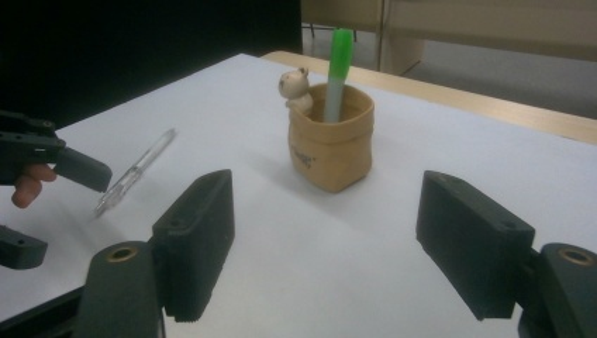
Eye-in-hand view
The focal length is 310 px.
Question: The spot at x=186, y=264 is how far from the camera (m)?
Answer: 0.067

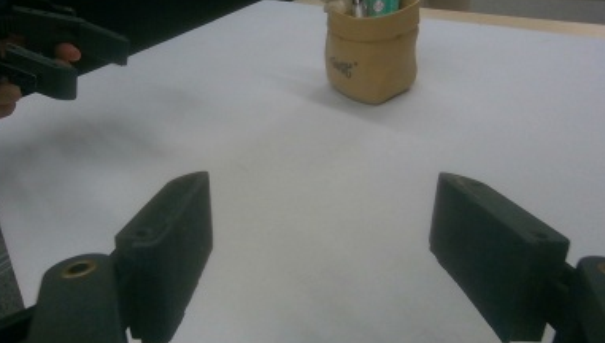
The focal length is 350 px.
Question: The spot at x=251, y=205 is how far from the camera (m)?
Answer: 0.237

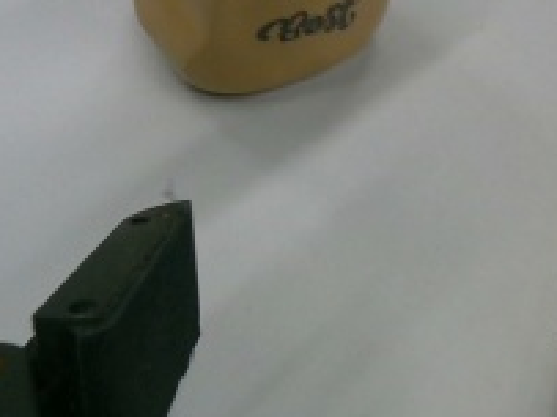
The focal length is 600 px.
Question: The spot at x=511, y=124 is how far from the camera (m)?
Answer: 0.201

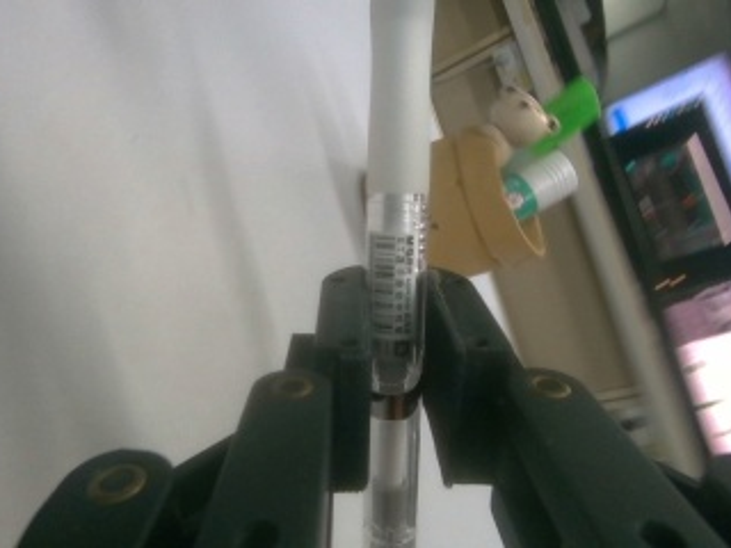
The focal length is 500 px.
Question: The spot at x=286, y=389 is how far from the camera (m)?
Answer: 0.070

